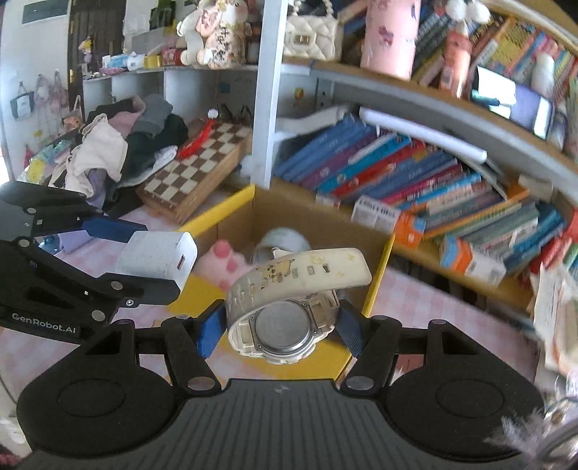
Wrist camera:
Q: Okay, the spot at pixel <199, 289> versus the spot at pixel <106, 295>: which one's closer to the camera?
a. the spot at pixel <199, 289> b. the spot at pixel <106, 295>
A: b
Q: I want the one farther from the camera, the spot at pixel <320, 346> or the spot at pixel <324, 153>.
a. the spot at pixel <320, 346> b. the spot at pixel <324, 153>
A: b
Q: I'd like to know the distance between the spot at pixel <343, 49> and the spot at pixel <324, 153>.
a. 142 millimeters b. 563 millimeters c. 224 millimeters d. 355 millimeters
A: c
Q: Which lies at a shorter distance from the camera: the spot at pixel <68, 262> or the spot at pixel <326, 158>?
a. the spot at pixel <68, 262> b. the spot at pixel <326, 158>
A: a
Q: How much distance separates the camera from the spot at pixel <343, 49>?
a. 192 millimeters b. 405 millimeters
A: b
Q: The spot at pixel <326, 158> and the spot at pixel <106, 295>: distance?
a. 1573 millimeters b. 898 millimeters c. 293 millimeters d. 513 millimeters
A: d
